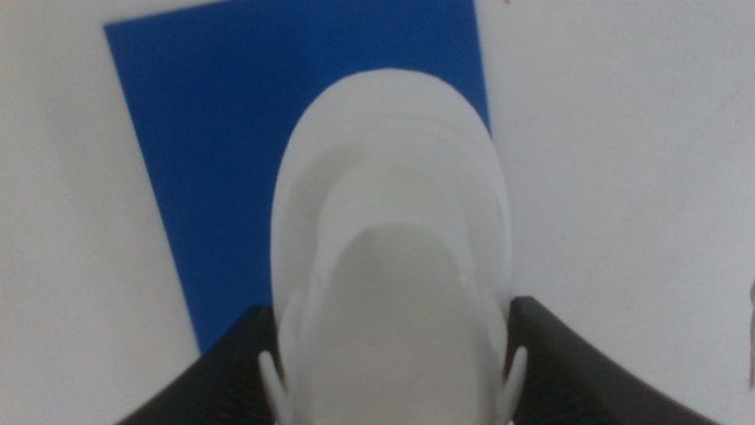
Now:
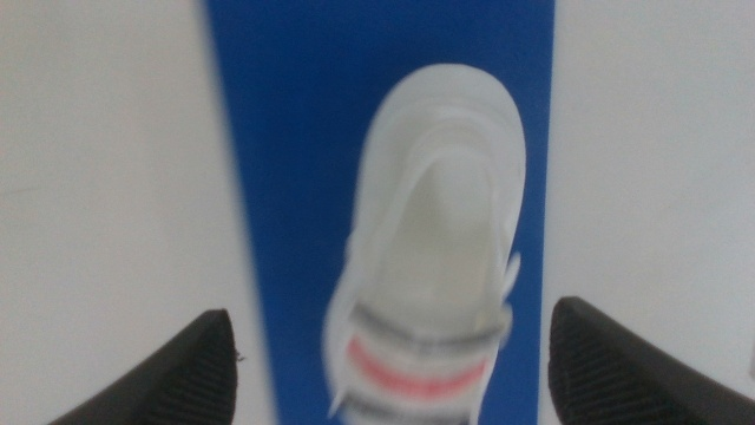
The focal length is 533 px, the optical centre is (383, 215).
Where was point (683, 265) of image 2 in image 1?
[661, 273]
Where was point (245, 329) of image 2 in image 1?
hidden
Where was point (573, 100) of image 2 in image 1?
[518, 113]
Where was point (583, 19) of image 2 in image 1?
[515, 26]
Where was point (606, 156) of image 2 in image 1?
[562, 168]
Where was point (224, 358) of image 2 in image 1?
on the gripper
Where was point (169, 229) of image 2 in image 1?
[103, 302]
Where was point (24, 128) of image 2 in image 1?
out of view
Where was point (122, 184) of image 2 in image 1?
[46, 260]
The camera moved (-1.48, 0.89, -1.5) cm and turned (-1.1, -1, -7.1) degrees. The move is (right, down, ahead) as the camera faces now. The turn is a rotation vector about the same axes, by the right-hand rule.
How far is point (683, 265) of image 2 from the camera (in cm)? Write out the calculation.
Same point in image 1: (661, 273)
Lens distortion: small
With the camera's turn undone = (661, 273) rotated by (1.1, 1, 7.1) degrees = (663, 298)
Disparity in y = 298 − 265 = 33 px
Pixels from centre = 298 − 215 = 83 px
Depth = (focal length × move down − pixels from centre × move ahead) ÷ disparity = (533 × 0.89 − 83 × (-1.5)) ÷ 33 = (474.37 − (-124.5)) ÷ 33 = 598.87 ÷ 33 = 18.1 cm
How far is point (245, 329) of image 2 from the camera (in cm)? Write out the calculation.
Same point in image 1: hidden, so can't triangulate
Depth by eye ≈ 20.1 cm
